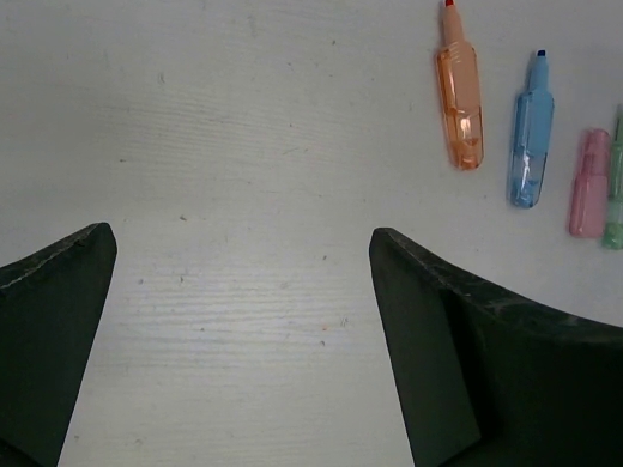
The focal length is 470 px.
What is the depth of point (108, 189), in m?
0.262
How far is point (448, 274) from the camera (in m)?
0.100
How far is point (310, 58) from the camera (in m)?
0.297
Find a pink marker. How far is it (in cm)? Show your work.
Position in the image: (592, 182)
Endpoints: (585, 237), (596, 129)
Apparent size = sqrt((596 - 585)**2 + (237 - 129)**2) = 109 px
Real size ~ 8.5 cm
Distance from the camera = focal length * real size / apparent size = 470 * 8.5 / 109 = 36.7 cm
